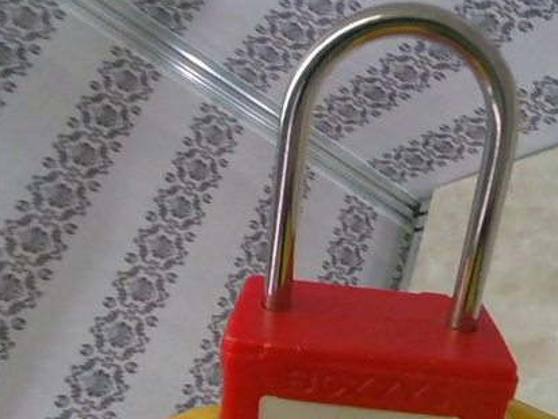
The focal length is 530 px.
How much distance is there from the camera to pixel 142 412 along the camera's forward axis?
0.638 metres

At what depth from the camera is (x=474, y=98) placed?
646mm

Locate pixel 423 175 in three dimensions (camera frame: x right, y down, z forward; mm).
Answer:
(225, -53, 823)

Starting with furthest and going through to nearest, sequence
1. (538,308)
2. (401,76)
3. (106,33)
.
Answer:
(106,33)
(401,76)
(538,308)

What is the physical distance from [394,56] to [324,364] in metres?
0.617

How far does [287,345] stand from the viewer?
0.214 ft

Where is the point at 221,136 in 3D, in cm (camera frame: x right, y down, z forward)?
(-8.1, -10.4, 77.1)

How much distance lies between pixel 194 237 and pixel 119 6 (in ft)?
1.031

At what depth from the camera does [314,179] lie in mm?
836

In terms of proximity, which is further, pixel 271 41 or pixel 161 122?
pixel 161 122

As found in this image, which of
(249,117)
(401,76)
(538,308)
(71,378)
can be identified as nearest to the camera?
(538,308)

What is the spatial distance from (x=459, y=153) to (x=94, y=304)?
523 mm

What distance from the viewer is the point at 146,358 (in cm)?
65.5

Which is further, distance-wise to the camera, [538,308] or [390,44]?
[390,44]

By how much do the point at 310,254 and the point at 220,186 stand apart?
0.563 ft

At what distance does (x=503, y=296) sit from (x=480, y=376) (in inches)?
23.82

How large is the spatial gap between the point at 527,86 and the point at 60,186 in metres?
0.558

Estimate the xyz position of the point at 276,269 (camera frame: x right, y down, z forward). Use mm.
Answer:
(0, 8, 74)

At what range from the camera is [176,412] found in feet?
2.157

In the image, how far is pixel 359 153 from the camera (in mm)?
830

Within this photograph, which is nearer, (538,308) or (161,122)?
(538,308)

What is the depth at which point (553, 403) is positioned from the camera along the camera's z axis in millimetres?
493

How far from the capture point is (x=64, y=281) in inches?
24.73
